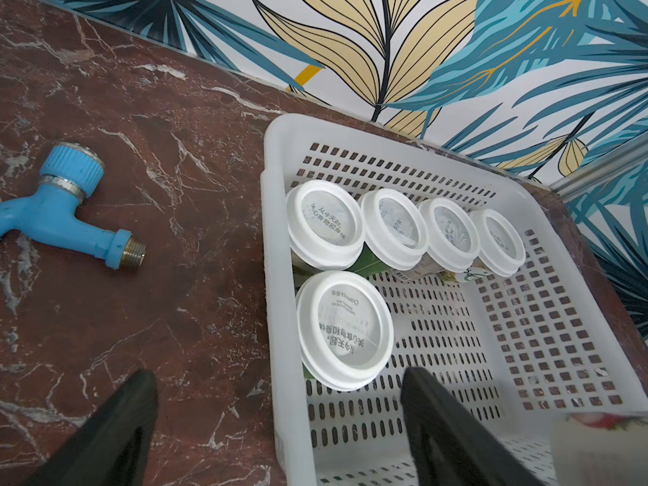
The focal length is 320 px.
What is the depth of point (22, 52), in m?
0.305
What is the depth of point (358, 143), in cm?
28.9
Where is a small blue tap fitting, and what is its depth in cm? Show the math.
Location: (40, 214)
Edge pixels: (54, 245), (74, 143)
Size in pixels = √((74 - 54)² + (245 - 143)²) = 104 px
Actual size ≈ 7.1 cm
Distance = focal length × actual size / size in pixels = 320 × 7.1 / 104 = 21.8 cm
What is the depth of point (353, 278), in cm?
22.7
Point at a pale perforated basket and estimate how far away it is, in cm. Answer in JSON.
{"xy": [515, 340], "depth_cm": 35.1}
